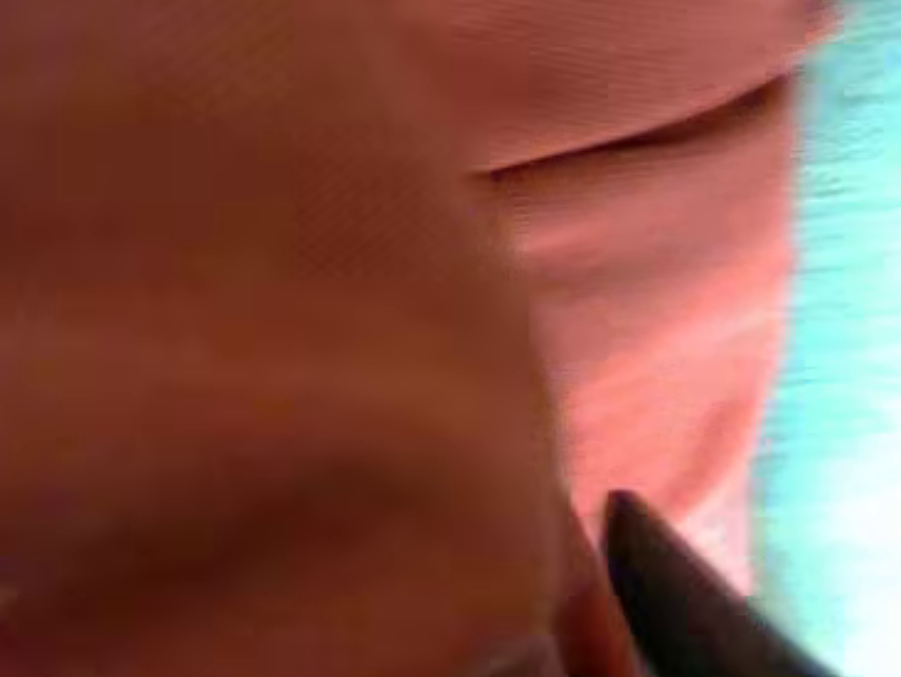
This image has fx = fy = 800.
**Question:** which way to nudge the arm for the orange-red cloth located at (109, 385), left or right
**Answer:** Left, as far as I can tell.

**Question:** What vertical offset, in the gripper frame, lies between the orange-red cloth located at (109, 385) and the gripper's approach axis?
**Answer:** 3.5 centimeters up.

